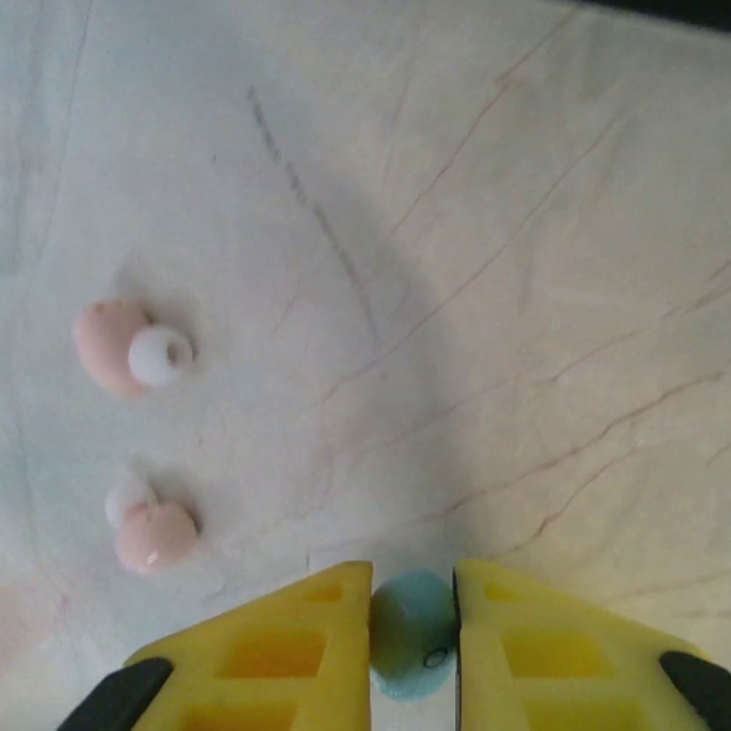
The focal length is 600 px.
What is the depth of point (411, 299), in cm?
9.0
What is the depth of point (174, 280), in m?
0.12
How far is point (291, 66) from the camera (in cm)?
9.1
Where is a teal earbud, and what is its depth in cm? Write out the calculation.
Location: (414, 637)
Endpoints: (414, 570), (414, 699)
Apparent size = 699 - 570 = 129 px
Physical size ≈ 1.9 cm
Depth = focal length * physical size / apparent size = 600 * 1.9 / 129 = 8.8 cm
